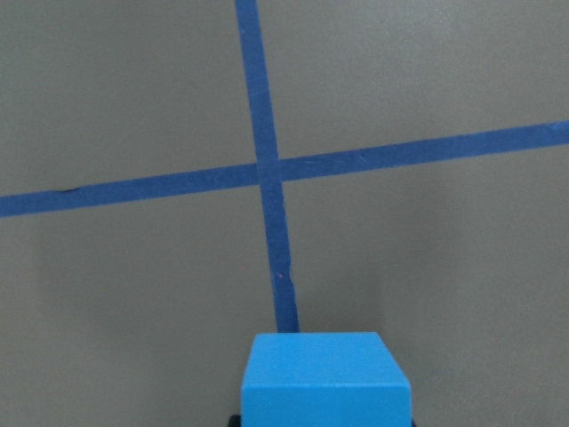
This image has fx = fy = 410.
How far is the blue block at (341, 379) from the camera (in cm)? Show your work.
Actual size: about 4.6 cm
Edges: (244, 379), (406, 379)
Size in the image = 406 - 244 = 162 px
Distance = focal length * actual size / size in the image = 410 * 4.6 / 162 = 11.6 cm
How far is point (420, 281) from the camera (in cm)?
17.8
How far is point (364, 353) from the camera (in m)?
0.135
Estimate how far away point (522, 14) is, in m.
0.176
